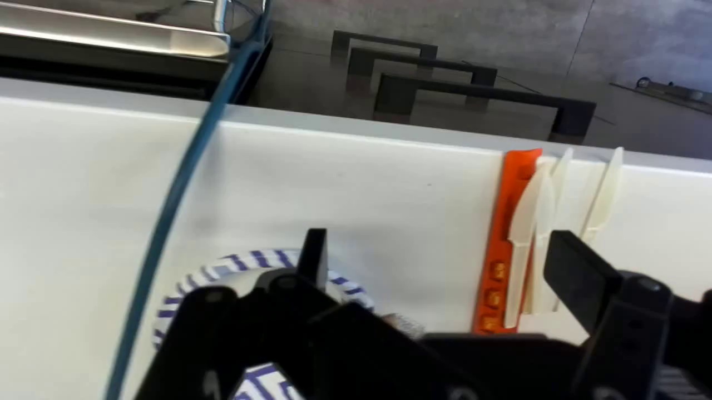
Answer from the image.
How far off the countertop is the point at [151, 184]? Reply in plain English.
Its height is 0 mm.
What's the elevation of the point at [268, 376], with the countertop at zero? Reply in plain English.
Its height is 17 mm.
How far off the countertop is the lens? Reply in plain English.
It's 254 mm up.
